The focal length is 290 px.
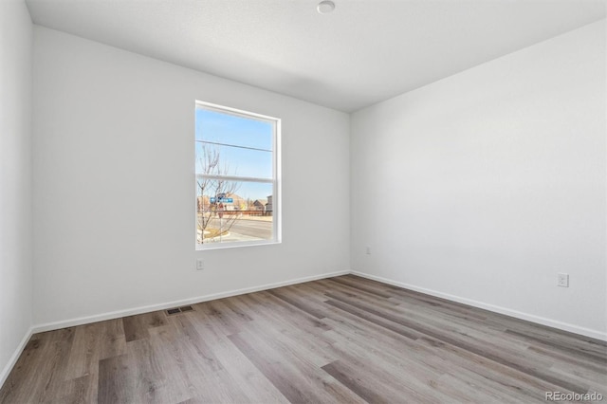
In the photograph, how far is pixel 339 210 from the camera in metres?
4.66

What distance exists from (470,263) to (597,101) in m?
1.83

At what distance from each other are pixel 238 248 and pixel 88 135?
193cm

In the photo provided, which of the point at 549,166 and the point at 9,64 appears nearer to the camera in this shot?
the point at 9,64

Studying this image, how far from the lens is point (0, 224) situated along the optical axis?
1.73 meters

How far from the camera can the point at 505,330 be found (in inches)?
99.8

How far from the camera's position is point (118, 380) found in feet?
5.87

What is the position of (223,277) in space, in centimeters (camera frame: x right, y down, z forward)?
(-96, 91, 345)

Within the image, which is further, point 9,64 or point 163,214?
point 163,214

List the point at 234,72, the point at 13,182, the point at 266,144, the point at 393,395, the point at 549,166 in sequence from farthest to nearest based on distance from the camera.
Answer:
the point at 266,144
the point at 234,72
the point at 549,166
the point at 13,182
the point at 393,395

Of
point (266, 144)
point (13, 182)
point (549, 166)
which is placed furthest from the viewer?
point (266, 144)

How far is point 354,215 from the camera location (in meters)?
4.71

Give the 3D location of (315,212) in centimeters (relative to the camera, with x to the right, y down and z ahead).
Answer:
(18, 17, 436)

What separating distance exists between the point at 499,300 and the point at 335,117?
10.8 ft

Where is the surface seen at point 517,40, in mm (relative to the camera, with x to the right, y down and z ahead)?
(2004, -1515, 2688)

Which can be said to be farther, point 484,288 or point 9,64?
point 484,288

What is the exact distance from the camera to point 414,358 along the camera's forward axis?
207cm

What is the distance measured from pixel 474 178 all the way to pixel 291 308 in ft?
8.12

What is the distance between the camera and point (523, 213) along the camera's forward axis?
282cm

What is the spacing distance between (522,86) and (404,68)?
116 cm

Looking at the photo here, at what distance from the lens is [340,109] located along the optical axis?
4625mm

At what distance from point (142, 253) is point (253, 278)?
1.34 meters

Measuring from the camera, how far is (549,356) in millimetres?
2100
